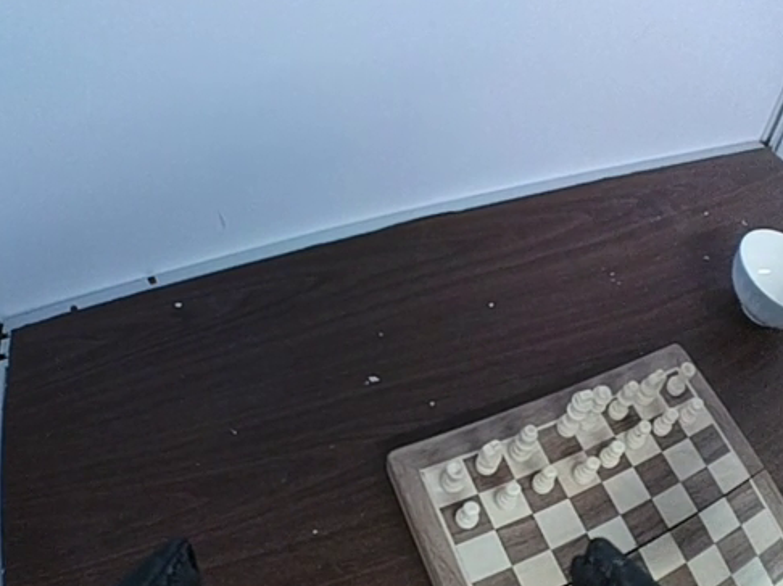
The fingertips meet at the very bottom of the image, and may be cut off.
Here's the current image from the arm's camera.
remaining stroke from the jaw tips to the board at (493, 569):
16.4 centimetres
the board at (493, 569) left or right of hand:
right
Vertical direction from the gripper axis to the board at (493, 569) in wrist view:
down
